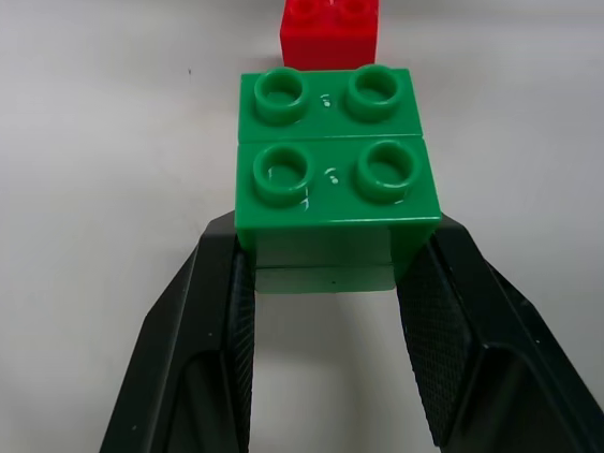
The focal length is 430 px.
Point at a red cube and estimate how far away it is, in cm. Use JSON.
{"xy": [328, 31], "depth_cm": 13.2}
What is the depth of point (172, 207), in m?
0.140
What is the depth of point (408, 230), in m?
0.072
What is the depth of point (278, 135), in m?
0.082
